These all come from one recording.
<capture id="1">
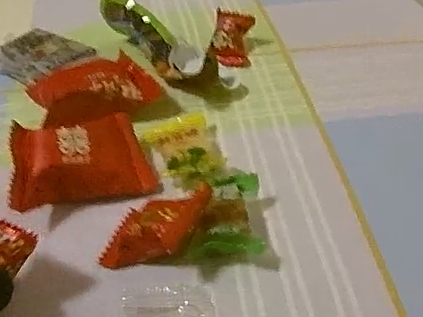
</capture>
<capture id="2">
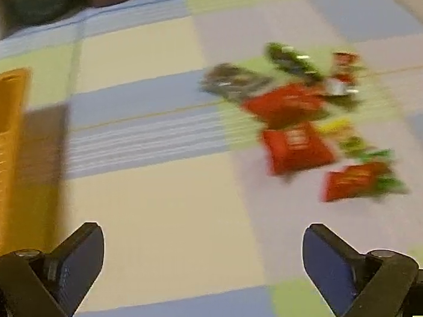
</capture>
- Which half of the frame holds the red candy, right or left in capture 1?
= left
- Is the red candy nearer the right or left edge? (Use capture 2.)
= right
